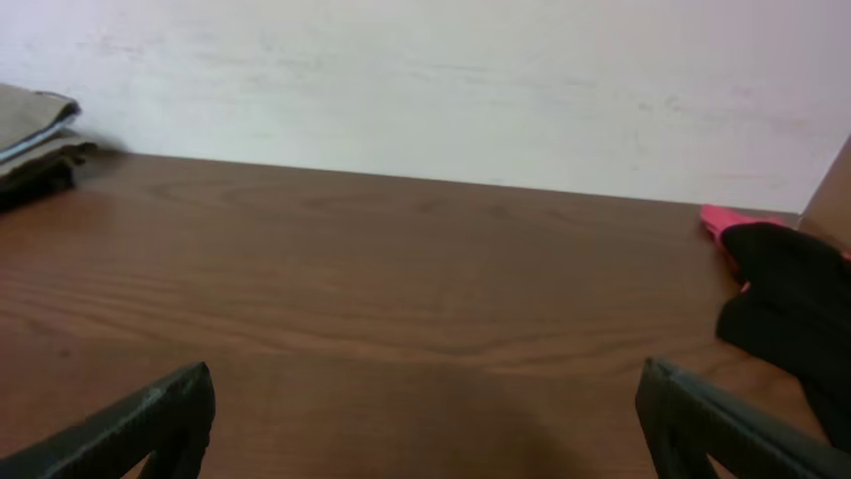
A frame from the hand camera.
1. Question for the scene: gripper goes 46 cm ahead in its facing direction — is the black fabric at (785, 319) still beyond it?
Nope.
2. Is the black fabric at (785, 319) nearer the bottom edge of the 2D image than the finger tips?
Nope.
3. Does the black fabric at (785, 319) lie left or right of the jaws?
Right.
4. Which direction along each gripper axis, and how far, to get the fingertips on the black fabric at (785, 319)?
32.7 cm to the right, 15.7 cm down, 25.1 cm forward.
